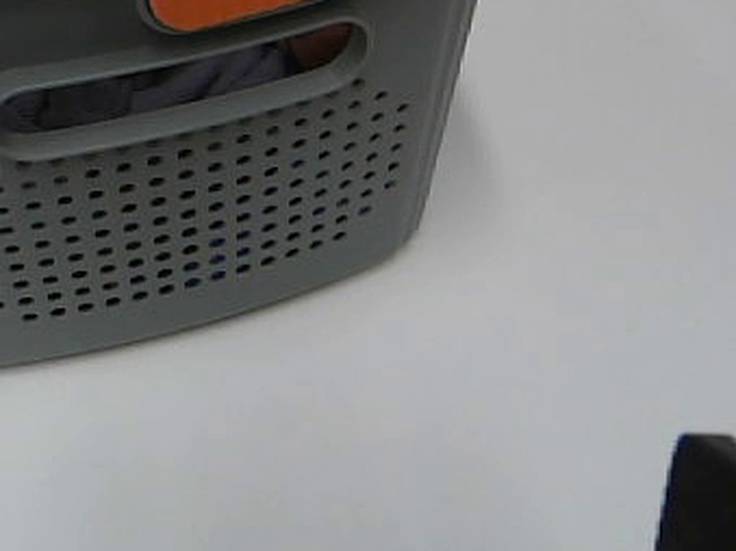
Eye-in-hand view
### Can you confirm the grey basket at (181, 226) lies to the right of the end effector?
no

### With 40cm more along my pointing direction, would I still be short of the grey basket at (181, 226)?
no

